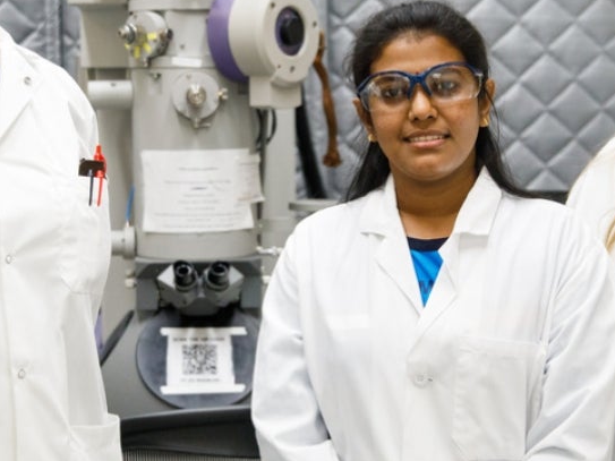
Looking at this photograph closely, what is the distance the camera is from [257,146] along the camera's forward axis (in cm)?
206

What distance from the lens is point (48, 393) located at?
128cm

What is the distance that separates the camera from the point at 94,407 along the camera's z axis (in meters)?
1.40

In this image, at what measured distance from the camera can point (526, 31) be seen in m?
2.80

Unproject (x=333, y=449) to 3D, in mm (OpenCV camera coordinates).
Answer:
(31, 263, 1371)

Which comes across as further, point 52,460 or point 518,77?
point 518,77

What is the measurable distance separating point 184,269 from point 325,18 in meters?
1.02

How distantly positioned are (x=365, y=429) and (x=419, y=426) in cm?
7

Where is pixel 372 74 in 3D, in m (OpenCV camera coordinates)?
(0.08, -0.20, 1.43)

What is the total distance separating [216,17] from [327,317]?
71 cm

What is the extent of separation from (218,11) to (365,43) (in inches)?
20.0

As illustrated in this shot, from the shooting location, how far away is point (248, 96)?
199 centimetres

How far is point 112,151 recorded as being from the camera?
216 cm

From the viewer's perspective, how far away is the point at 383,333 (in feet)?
4.45

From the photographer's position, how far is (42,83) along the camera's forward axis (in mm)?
1416

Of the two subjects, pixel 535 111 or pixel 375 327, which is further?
pixel 535 111

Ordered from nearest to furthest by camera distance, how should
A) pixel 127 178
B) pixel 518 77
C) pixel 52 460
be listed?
1. pixel 52 460
2. pixel 127 178
3. pixel 518 77

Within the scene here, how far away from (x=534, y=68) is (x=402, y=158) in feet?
5.01

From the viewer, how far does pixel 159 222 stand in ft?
6.40

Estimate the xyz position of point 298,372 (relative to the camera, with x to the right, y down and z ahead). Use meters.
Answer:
(-0.01, 0.17, 1.39)

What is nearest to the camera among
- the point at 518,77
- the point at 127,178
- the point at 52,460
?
the point at 52,460

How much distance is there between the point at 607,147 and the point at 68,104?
74 cm

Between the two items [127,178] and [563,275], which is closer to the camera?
[563,275]
